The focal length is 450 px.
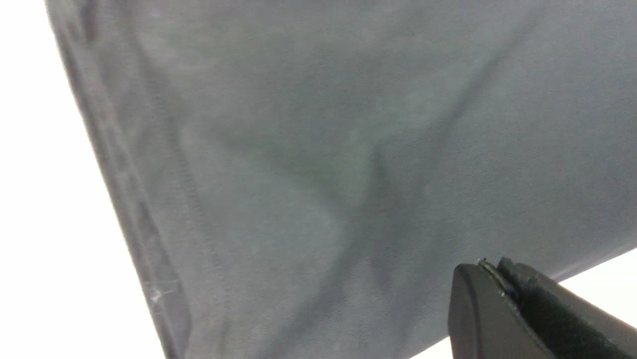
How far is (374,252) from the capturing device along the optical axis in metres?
0.26

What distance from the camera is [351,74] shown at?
24.9 centimetres

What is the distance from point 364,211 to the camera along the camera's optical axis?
0.832 ft

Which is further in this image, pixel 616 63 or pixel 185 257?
pixel 616 63

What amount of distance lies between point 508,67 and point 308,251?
164mm

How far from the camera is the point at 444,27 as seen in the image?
26.2 cm

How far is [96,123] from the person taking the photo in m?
0.22

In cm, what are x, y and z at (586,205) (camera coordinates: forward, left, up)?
(29.4, -17.4, -1.3)

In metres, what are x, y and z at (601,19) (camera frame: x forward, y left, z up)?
(0.290, -0.181, 0.107)

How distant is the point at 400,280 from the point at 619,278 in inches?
6.62

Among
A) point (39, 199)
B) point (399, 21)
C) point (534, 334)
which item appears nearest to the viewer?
point (534, 334)

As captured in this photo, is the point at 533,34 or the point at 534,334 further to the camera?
the point at 533,34

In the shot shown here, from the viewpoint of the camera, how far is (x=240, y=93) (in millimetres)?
235

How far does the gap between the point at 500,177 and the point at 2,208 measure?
0.877 feet

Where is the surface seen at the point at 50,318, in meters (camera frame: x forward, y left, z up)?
(0.217, 0.130, -0.064)

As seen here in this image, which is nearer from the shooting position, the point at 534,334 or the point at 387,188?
the point at 534,334

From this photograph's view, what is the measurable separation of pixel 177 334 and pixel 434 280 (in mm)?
147

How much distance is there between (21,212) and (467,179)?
23.6 cm

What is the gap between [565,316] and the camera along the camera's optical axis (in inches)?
3.60

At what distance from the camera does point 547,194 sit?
0.938ft

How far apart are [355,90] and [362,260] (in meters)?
0.10

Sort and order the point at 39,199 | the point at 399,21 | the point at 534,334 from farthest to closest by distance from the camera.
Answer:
the point at 399,21, the point at 39,199, the point at 534,334

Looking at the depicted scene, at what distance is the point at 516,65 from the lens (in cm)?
27.5
